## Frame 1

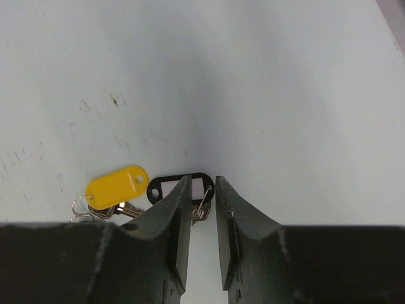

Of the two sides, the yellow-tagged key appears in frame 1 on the left.
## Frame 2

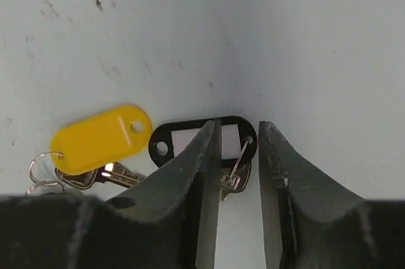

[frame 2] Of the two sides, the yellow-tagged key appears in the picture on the left.
